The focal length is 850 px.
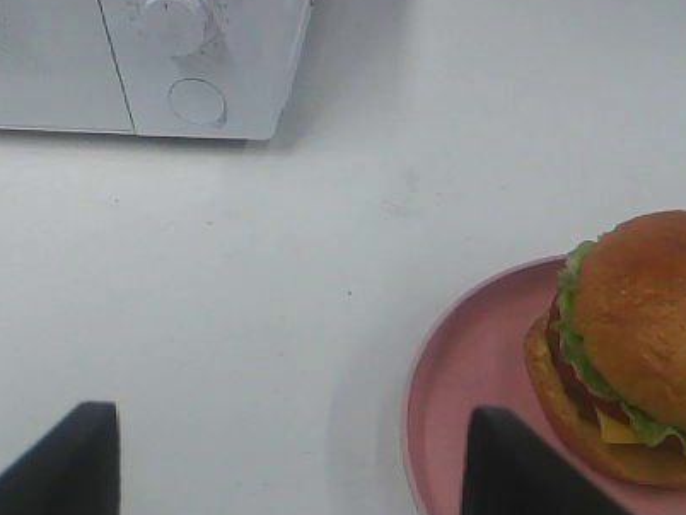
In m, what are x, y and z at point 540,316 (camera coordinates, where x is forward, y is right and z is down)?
(0.437, 0.099, 0.030)

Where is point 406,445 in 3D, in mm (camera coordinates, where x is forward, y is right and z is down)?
(378, 28, 83)

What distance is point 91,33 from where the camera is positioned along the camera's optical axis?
490 mm

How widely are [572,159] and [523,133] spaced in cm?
3.7

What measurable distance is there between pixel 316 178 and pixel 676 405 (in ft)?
0.870

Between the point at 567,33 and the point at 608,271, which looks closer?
the point at 608,271

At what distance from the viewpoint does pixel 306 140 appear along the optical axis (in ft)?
1.823

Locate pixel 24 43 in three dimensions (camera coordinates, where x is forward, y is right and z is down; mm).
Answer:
(500, -190, -128)

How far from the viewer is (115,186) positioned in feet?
1.749

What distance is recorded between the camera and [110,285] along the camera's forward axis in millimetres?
477

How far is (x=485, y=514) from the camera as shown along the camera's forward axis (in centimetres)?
11.3

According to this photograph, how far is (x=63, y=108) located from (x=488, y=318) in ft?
0.973

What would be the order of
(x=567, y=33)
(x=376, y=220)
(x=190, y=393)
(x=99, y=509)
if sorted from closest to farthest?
1. (x=99, y=509)
2. (x=190, y=393)
3. (x=376, y=220)
4. (x=567, y=33)

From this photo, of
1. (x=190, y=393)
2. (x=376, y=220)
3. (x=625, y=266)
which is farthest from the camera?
(x=376, y=220)

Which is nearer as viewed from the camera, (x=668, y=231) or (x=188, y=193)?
(x=668, y=231)

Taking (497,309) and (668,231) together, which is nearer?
(668,231)

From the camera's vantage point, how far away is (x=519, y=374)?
1.371 feet

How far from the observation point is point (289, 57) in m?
0.552

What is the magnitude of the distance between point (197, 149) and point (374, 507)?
275 mm

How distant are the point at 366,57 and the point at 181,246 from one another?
0.214 metres

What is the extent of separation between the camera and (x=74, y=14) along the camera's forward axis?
18.95 inches

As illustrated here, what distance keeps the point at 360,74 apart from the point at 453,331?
0.248m

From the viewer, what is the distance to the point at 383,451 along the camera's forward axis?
0.401m
